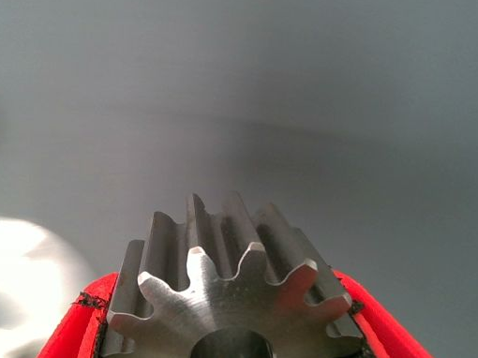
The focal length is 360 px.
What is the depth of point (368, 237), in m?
0.246
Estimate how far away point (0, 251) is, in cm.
22.5
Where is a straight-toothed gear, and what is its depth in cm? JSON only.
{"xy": [231, 320], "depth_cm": 6.7}
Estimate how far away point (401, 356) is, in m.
0.065
